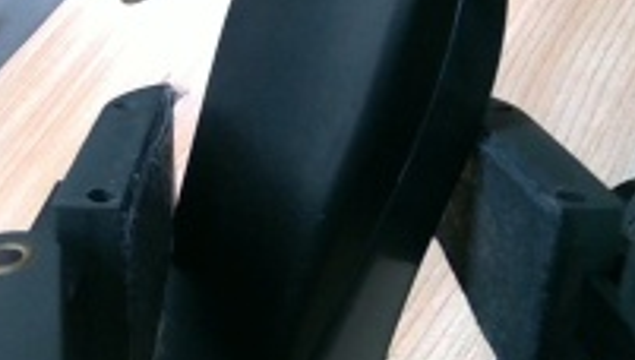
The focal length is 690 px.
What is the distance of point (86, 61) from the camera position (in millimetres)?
446

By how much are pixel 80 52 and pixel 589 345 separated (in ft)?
1.440

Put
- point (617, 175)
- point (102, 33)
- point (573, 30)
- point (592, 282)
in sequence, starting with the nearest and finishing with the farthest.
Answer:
1. point (592, 282)
2. point (617, 175)
3. point (573, 30)
4. point (102, 33)

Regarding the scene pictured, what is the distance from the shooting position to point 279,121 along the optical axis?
86 mm

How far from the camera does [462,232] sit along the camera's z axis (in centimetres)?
9.8

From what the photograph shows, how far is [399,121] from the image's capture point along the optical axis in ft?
0.264

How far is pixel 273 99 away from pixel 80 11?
0.458 metres

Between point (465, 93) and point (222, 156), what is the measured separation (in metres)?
0.032

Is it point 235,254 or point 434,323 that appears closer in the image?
point 235,254

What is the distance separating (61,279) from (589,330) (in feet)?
0.181

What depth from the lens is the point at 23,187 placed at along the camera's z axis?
1.296 feet

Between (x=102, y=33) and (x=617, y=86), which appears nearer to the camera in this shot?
(x=617, y=86)

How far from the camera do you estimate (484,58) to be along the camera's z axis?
8.6cm

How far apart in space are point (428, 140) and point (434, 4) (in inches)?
0.64

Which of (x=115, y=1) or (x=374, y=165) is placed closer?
(x=374, y=165)

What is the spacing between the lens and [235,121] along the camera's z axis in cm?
9.1

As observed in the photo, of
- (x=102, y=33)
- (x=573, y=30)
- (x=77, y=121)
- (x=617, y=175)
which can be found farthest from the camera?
(x=102, y=33)

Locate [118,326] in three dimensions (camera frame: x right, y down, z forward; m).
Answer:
(-0.022, 0.016, 0.077)

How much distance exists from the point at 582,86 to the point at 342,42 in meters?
0.209

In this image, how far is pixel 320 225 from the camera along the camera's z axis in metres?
0.081

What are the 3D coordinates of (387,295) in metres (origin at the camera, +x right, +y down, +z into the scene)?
(0.008, 0.014, 0.090)

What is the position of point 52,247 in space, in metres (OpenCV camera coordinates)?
(-0.028, 0.007, 0.070)

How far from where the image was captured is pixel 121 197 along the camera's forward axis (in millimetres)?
74
